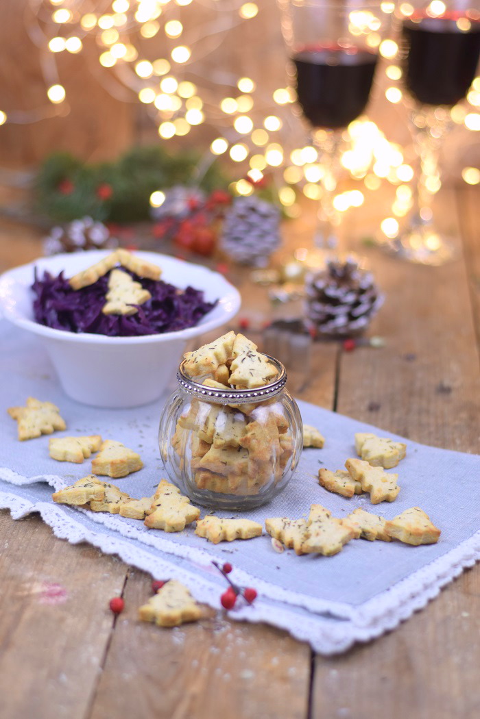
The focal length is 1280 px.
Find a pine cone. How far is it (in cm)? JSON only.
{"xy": [341, 298], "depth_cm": 93.0}
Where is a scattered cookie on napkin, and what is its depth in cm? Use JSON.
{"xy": [227, 529], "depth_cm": 66.1}
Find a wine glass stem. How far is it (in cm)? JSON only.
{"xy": [426, 163], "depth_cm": 121.3}
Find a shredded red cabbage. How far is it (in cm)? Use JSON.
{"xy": [93, 300], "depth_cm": 80.3}
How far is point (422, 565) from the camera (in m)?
0.646
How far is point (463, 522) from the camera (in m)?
0.685
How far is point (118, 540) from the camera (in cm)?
66.1
